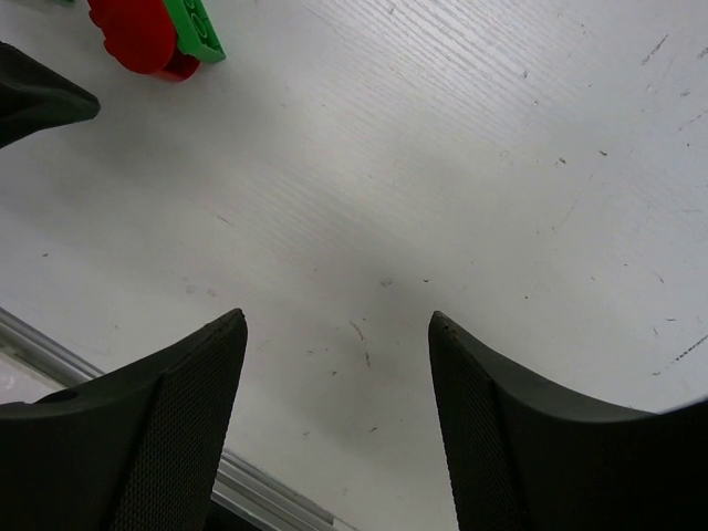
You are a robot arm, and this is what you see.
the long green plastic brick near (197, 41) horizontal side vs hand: Left
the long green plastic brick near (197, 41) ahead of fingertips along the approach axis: 6 in
